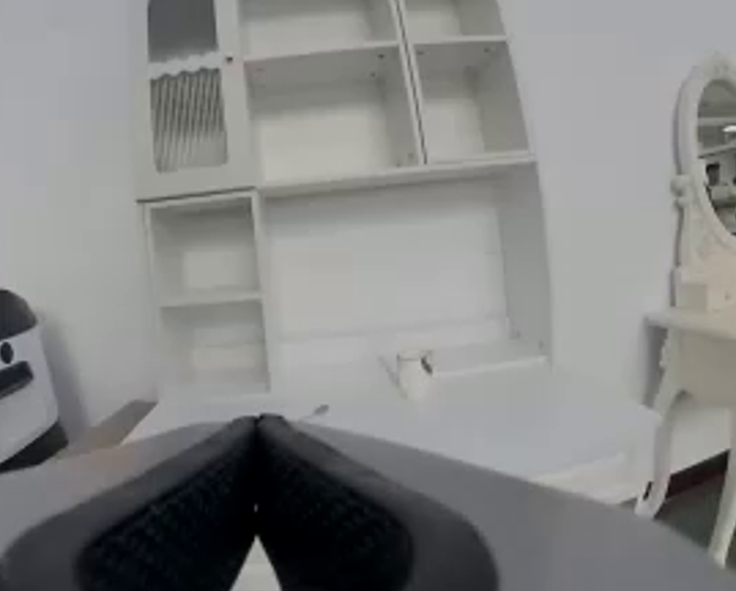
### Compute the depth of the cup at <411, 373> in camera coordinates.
91.6 cm.

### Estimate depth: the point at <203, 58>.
80.9 cm.

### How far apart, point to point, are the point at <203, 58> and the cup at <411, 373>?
86.4 cm.

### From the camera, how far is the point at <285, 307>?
118.8 cm.

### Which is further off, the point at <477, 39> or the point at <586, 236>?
The point at <586, 236>.

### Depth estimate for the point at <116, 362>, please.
113.3 cm.

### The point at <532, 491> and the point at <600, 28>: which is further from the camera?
The point at <600, 28>.

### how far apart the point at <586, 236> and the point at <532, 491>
137.2 cm.

